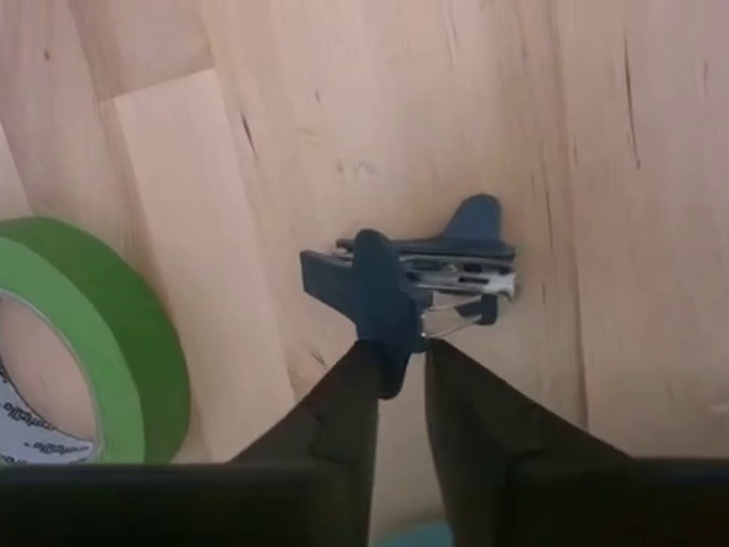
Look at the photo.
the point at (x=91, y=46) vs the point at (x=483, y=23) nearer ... point at (x=483, y=23)
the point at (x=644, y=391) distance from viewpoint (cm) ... 13
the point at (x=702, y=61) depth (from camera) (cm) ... 11
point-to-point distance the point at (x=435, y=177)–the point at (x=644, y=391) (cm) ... 8
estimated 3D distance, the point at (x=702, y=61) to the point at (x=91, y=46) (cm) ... 17
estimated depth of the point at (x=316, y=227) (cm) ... 15
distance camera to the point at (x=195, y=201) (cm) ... 16
